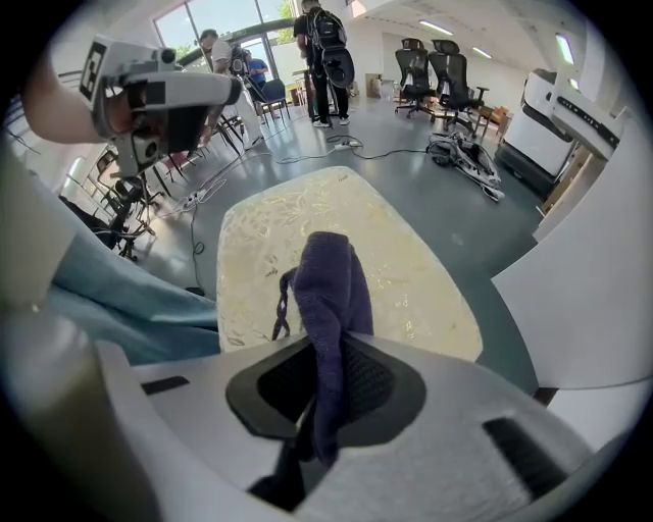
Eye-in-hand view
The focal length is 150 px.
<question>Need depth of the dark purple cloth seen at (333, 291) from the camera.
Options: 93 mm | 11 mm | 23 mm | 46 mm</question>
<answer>93 mm</answer>
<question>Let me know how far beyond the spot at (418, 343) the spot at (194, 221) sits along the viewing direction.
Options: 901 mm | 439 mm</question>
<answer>901 mm</answer>
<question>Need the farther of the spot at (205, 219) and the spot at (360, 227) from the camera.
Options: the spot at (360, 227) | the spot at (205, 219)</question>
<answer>the spot at (205, 219)</answer>
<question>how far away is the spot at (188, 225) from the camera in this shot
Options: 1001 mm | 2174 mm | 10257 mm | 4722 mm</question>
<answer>1001 mm</answer>
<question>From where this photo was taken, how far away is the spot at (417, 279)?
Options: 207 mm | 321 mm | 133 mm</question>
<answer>133 mm</answer>
